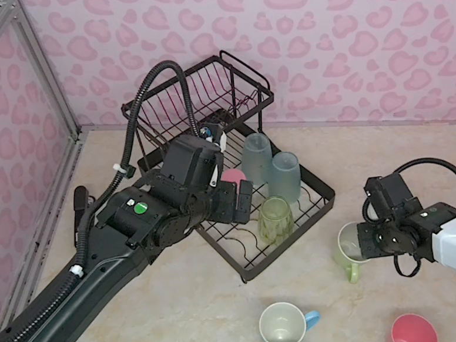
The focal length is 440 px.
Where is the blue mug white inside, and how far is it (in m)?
(282, 327), 0.860 m
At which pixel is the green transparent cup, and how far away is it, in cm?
(276, 219), 91.7 cm
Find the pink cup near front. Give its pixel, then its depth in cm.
(412, 341), 84.8 cm
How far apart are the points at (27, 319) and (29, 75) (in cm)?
80.6
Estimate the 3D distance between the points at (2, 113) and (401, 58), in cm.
94.1
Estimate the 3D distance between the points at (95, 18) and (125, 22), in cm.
6.6
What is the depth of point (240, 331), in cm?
87.1
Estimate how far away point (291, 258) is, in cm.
97.2
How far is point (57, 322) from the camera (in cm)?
42.7
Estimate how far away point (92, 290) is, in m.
0.451
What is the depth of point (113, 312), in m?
0.897
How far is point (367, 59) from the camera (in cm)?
110.7
